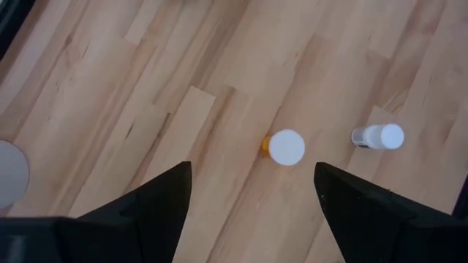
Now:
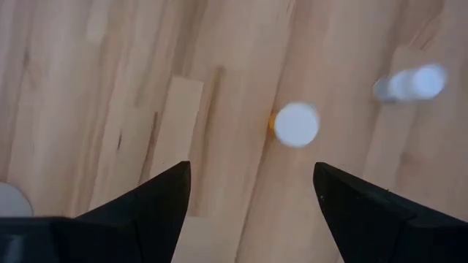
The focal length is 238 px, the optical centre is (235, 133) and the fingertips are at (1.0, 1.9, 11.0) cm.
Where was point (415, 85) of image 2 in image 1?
[382, 137]
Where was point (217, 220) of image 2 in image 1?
[199, 220]
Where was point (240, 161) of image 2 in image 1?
[231, 171]
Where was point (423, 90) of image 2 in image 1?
[387, 142]
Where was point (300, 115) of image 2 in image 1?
[293, 139]
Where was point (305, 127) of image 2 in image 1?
[294, 150]
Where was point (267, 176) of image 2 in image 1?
[251, 188]
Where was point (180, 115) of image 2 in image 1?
[189, 120]
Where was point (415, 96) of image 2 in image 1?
[382, 145]
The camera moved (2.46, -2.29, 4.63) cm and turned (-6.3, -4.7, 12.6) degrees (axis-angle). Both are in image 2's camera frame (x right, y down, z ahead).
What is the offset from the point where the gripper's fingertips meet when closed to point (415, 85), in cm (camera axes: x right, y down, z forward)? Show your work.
In image 1: (382, 137)
Lens distortion: small, but the point shifts too little to triangulate reliably
Depth ≈ 24.3 cm
Right of the camera ≈ 18.7 cm
Down from the camera ≈ -5.0 cm
From the fingertips = (right, down, depth) - fingertips = (18.7, -5.0, 24.3) - (1.0, 1.9, 11.0) = (17.7, -6.9, 13.3) cm
Between the fingers? no
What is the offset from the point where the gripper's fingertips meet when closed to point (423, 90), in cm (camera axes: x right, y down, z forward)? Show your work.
In image 1: (387, 142)
Lens distortion: small
Corrected for the turn = (387, 142) rotated by (6.3, 4.7, -12.6) degrees = (413, 78)
Parallax in y = 78 - 90 = -12 px
Pixels from centre = 78 - 133 = -55 px
Depth = (focal length · move down - pixels from centre · move ahead) / parallax = (238 · (-2.29) - (-55) · 4.63) / (-12) = (-545.02 - (-254.65)) / (-12) = -290.37 / (-12) = 24.2 cm
Right of the camera ≈ 19.4 cm
Down from the camera ≈ -4.5 cm
From the fingertips = (right, down, depth) - fingertips = (19.4, -4.5, 24.2) - (1.0, 1.9, 11.0) = (18.4, -6.4, 13.2) cm
Between the fingers? no
